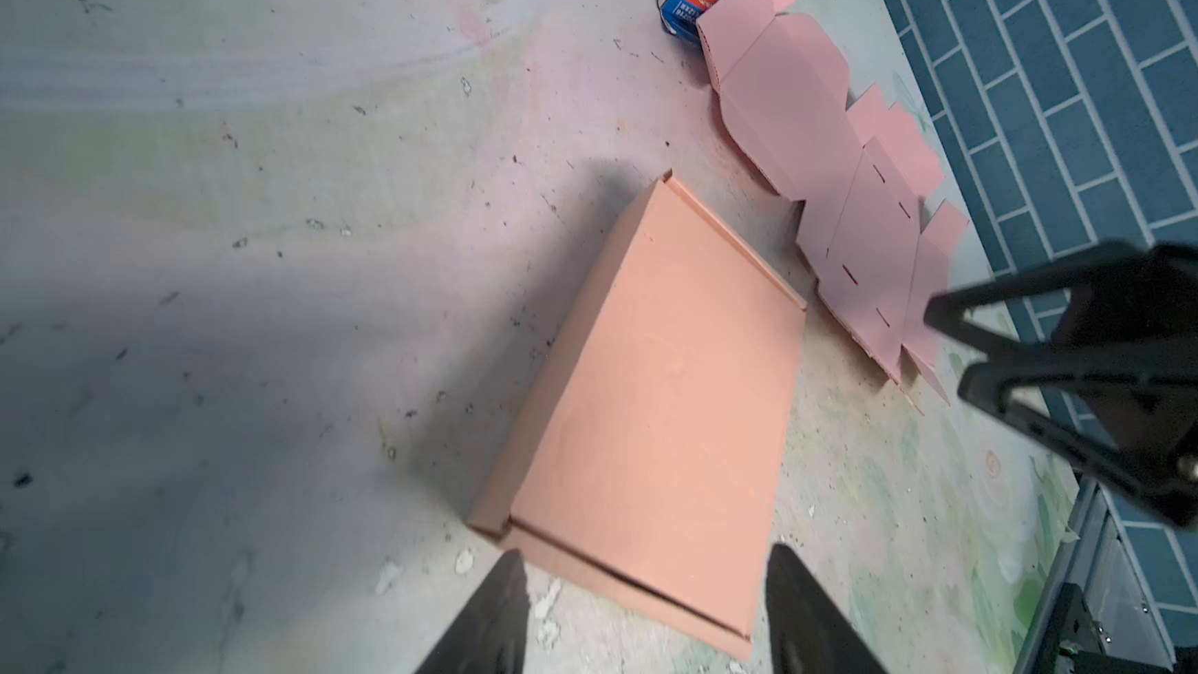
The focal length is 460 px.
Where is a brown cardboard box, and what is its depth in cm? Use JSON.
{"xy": [630, 482], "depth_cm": 15.8}
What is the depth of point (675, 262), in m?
0.199
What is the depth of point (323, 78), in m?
0.176
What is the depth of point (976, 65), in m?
0.615
